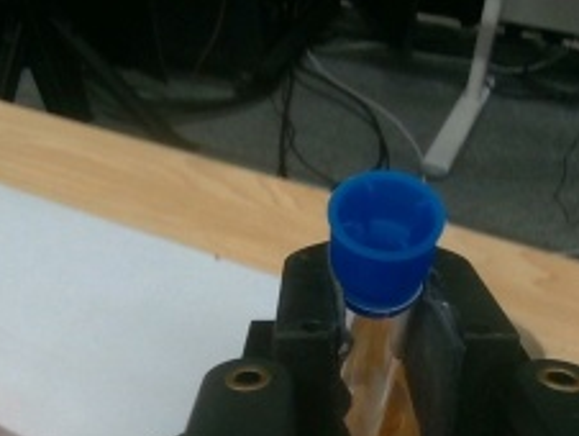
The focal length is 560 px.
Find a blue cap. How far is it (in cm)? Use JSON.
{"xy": [388, 214], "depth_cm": 7.1}
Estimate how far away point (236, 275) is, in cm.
29.3
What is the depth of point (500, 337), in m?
0.071
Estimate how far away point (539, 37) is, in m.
1.845
